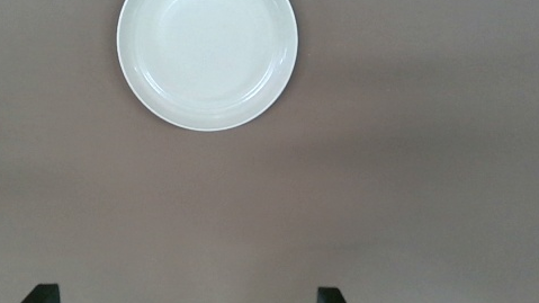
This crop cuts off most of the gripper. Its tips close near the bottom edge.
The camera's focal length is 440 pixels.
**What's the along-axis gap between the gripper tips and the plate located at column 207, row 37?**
About 0.350 meters, forward only.

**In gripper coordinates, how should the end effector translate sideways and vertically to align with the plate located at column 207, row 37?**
It's 0.001 meters left and 0.134 meters up.

